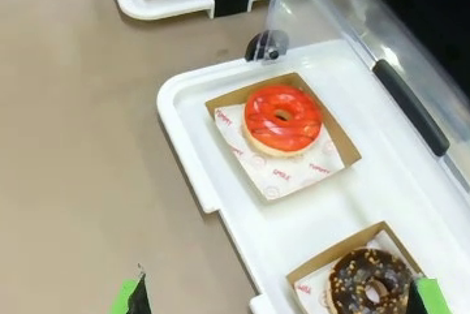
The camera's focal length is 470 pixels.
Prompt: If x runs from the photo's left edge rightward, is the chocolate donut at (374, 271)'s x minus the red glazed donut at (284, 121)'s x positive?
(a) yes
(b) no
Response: a

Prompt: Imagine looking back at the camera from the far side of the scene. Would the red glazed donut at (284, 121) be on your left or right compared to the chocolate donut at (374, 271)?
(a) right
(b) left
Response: a

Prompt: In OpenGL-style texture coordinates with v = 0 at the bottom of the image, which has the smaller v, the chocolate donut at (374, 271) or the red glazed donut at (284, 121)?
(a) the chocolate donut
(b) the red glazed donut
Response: a

